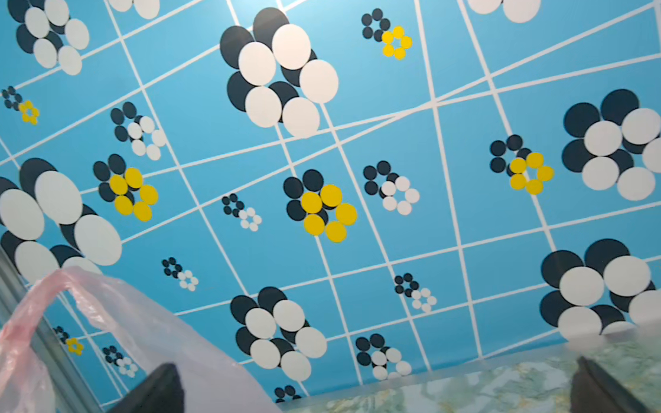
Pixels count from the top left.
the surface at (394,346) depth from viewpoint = 645 millimetres.
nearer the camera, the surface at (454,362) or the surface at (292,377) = The surface at (454,362).
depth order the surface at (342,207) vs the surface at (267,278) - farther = The surface at (267,278).
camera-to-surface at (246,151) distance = 602 millimetres.
